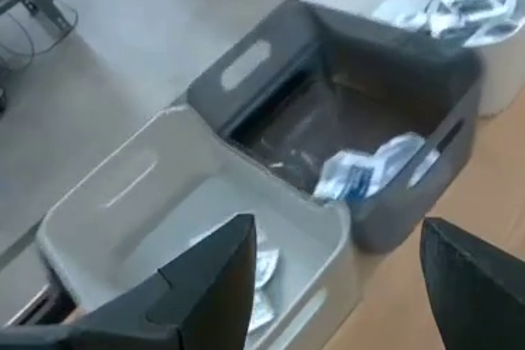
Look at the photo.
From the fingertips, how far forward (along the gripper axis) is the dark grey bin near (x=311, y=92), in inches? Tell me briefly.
I'd say 13.2 in.
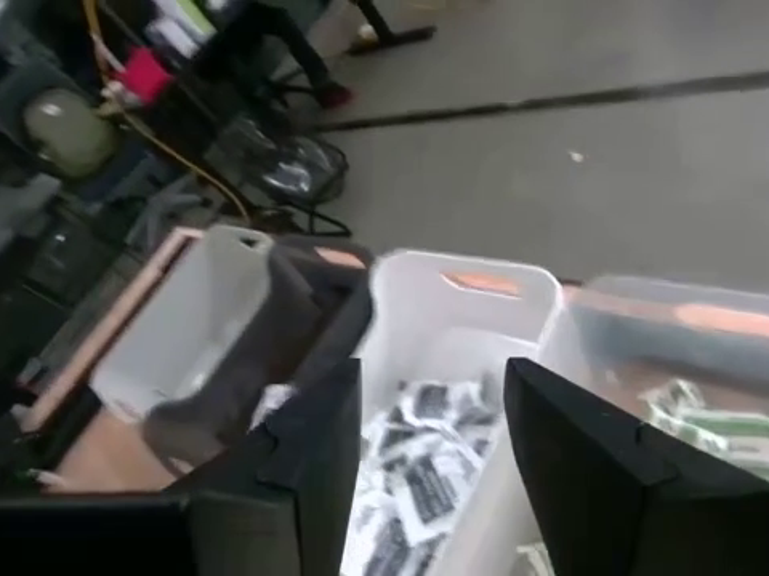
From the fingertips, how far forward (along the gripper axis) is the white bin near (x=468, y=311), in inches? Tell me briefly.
I'd say 9.0 in.
